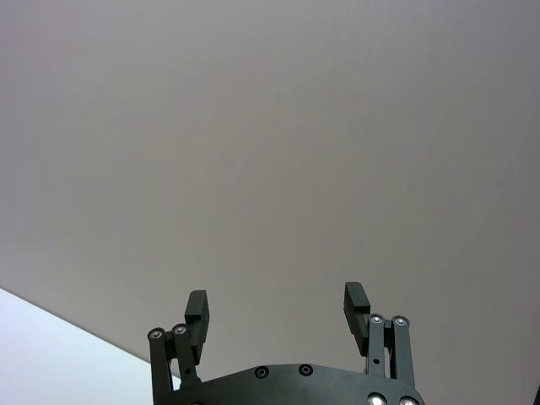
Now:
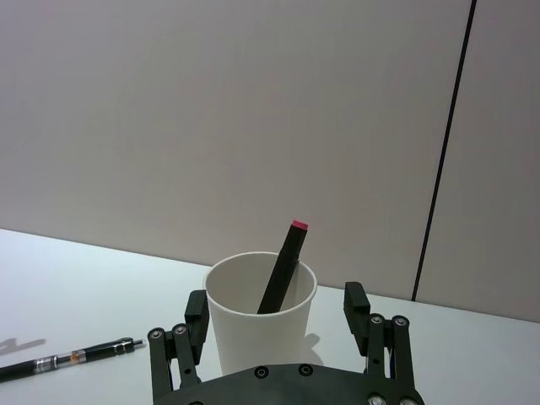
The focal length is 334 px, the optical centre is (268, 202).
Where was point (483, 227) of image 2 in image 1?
out of view
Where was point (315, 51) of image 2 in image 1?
[406, 142]
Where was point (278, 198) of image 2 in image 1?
[317, 318]
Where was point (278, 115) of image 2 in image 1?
[341, 210]
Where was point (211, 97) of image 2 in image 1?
[261, 172]
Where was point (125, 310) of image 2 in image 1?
out of view
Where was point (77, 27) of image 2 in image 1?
[133, 70]
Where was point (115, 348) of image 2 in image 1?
out of view
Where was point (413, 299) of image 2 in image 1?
out of view
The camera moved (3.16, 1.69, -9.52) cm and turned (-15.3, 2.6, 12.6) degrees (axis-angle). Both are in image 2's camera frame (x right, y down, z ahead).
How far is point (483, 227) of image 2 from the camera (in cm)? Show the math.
In image 1: out of view, so can't triangulate
Depth by eye ≈ 35.7 cm
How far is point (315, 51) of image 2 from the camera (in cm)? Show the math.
In image 1: (406, 142)
Lens distortion: small
Corrected for the turn = (406, 142) rotated by (15.3, -2.6, -12.6) degrees = (374, 15)
Disparity in x = 374 - 315 = 59 px
Pixels from centre = 374 - 268 = 106 px
Depth = (focal length × move right - pixels from centre × move ahead) / disparity = (334 × 3.16 - 106 × (-9.52)) / 59 = (1055.44 - (-1009.12)) / 59 = 2064.56 / 59 = 35.0 cm
